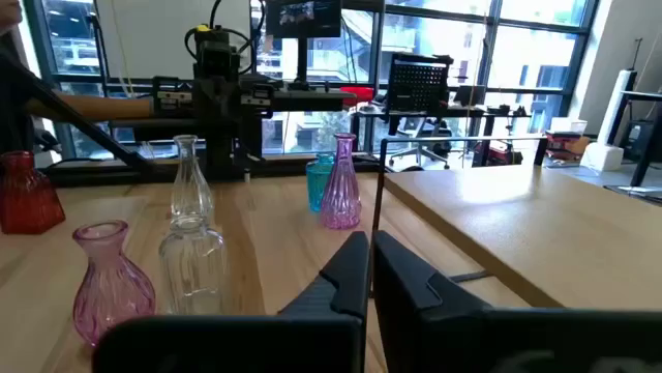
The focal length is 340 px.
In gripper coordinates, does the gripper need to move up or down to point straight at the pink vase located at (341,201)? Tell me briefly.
Shift down.

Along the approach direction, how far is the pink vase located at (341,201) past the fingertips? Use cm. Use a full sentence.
For the fingertips to be even with the pink vase located at (341,201), the arm must advance 38.8 cm.

